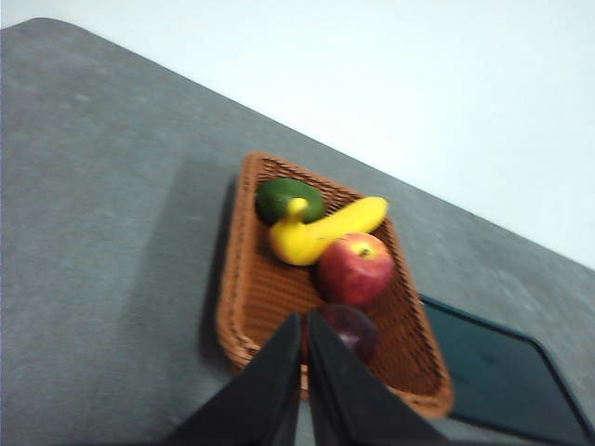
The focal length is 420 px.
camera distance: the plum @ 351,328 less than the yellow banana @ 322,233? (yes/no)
Yes.
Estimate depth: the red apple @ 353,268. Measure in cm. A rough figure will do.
39 cm.
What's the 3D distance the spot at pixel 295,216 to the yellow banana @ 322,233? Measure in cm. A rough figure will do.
7 cm.
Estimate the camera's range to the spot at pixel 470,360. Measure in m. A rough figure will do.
0.49 m.
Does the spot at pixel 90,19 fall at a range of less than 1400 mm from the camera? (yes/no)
Yes.
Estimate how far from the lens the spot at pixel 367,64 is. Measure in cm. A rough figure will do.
70 cm.
